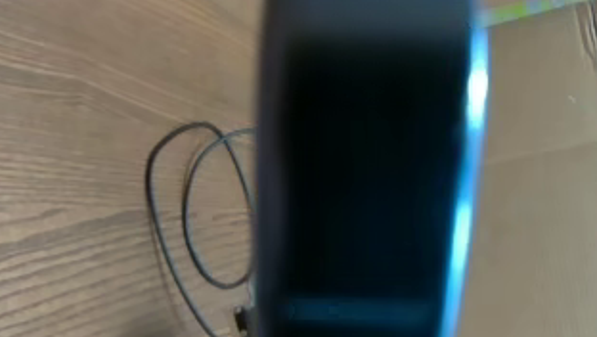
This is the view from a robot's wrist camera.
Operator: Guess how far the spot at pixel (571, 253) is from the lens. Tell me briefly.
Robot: In this image, the depth of the spot at pixel (571, 253) is roughly 93.6 cm.
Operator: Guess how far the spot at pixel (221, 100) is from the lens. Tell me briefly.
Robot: In this image, the depth of the spot at pixel (221, 100) is roughly 72.0 cm.
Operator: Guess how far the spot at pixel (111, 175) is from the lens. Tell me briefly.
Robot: In this image, the depth of the spot at pixel (111, 175) is roughly 49.8 cm.
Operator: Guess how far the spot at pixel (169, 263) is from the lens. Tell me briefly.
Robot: In this image, the depth of the spot at pixel (169, 263) is roughly 54.0 cm.
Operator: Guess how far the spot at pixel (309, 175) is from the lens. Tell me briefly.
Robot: In this image, the depth of the spot at pixel (309, 175) is roughly 4.4 cm.
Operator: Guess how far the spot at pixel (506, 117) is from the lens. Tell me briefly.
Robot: In this image, the depth of the spot at pixel (506, 117) is roughly 98.1 cm.
